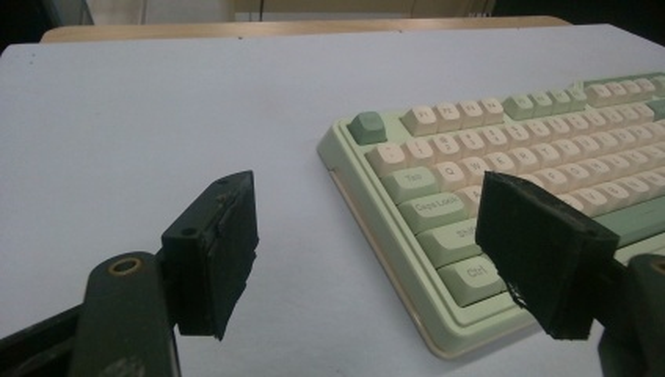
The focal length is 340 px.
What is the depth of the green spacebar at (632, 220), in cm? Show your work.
Actual span ≈ 1.8 cm
Opposite edges: (629, 208), (639, 239)
Apparent span = √((639 − 629)² + (239 − 208)²) = 33 px
Distance from the camera = focal length × actual span / apparent span = 340 × 1.8 / 33 = 18.5 cm
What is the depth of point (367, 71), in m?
0.338
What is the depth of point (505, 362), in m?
0.143
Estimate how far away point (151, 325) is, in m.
0.051
